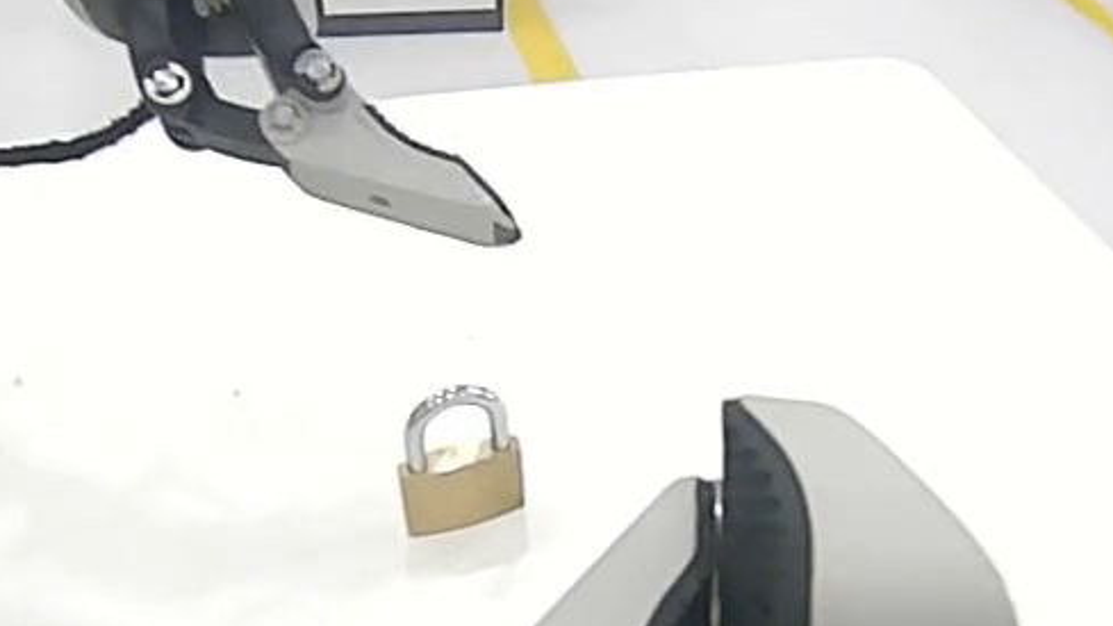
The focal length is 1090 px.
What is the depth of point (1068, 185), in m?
2.086
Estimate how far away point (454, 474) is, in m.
0.392
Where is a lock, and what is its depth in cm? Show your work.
Location: (460, 456)
Edges: (448, 391), (467, 526)
Size in the image = sqrt((467 - 448)**2 + (526 - 391)**2) = 136 px
Physical size ~ 5.0 cm
Distance from the camera = focal length * physical size / size in the image = 1090 * 5.0 / 136 = 40.1 cm
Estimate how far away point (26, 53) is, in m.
2.001
